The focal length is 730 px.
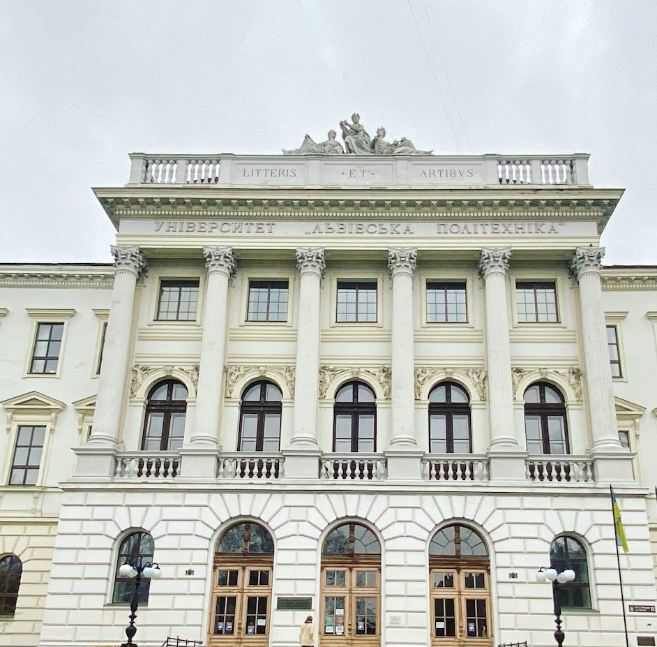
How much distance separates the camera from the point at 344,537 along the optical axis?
24130 millimetres

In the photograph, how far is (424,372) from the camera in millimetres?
27727

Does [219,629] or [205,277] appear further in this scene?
[205,277]

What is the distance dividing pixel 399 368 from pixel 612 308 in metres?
11.7

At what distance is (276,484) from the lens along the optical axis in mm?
24592

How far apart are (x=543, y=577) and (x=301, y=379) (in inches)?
431

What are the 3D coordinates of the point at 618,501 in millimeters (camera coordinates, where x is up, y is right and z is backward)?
(-6012, 9748, -23805)

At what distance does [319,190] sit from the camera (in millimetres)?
29467

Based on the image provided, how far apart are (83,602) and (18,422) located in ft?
35.0

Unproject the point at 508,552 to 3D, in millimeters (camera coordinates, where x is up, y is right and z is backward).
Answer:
(-7663, 6002, -23472)

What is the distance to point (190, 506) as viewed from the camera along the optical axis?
2439 centimetres

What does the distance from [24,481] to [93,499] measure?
7124 millimetres

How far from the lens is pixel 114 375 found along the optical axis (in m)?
27.2

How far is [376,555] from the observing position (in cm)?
2381

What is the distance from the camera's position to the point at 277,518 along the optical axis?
24.1 m

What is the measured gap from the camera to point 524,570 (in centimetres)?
2322

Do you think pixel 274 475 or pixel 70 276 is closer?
pixel 274 475

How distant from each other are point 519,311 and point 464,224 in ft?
13.4

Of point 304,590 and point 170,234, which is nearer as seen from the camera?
point 304,590

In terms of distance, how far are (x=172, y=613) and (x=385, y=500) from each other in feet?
26.1

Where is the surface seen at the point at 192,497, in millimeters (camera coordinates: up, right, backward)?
(-6017, -4686, -24554)
